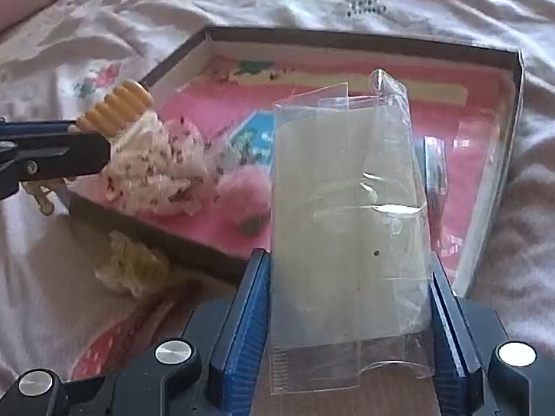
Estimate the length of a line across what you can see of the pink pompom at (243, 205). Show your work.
True span: about 4.1 cm
Edges: (243, 166), (243, 233)
Apparent span = 233 - 166 = 67 px
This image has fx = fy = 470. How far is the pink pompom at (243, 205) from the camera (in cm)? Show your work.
Distance from the camera = focal length * true span / apparent span = 470 * 4.1 / 67 = 28.8 cm
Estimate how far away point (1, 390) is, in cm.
19.7
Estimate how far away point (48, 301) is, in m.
0.254
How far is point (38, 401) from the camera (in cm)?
5.6
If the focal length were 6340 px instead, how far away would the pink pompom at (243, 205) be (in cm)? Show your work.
Distance from the camera = focal length * true span / apparent span = 6340 * 4.1 / 67 = 388.0 cm
